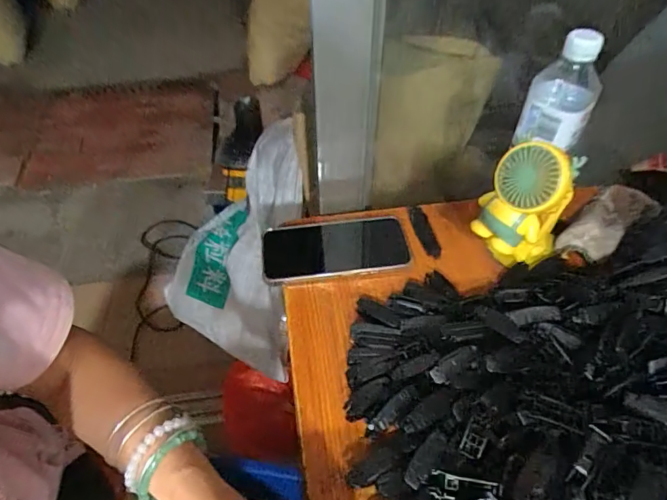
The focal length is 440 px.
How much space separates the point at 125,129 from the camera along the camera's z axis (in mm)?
1721

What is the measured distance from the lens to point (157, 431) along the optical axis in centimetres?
32.5

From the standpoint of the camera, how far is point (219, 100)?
179.5cm

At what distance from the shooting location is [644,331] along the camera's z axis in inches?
14.37

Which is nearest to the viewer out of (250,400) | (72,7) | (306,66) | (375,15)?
(375,15)

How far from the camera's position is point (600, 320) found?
15.01 inches

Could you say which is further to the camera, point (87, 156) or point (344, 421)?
point (87, 156)

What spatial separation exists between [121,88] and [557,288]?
1.950 metres

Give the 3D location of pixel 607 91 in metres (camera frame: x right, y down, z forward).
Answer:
(0.539, -0.314, 0.876)

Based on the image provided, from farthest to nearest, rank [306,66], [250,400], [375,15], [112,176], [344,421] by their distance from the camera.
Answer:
1. [306,66]
2. [112,176]
3. [250,400]
4. [375,15]
5. [344,421]

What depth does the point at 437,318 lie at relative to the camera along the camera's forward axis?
0.432 meters

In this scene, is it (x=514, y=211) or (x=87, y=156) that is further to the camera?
(x=87, y=156)

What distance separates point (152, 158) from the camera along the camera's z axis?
1.603 metres

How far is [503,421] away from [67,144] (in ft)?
6.071

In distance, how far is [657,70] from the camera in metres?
0.820

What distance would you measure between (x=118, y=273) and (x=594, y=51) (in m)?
1.238

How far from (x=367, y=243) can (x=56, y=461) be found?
0.378m

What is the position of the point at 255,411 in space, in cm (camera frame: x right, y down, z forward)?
(-15.6, 32.4, 89.1)

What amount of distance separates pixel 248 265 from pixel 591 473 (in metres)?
0.581

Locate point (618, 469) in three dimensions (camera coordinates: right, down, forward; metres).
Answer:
(0.192, 0.148, 0.300)

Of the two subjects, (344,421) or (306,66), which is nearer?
(344,421)

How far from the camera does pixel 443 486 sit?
1.049 ft

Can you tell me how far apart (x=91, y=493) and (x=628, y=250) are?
0.577m
